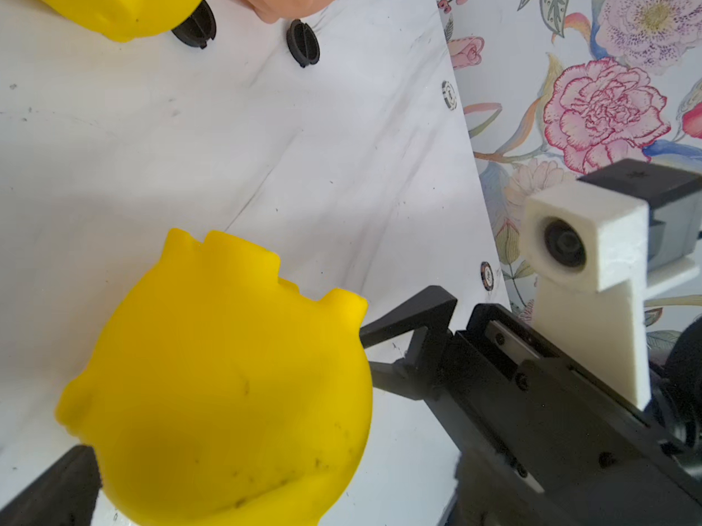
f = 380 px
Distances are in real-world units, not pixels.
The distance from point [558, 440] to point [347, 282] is 17.8cm.
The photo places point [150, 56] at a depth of 19.5cm.
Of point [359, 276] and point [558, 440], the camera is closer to point [558, 440].
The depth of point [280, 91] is 28.2cm.
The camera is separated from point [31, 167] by 14.0cm.
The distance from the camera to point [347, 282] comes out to 31.6cm.
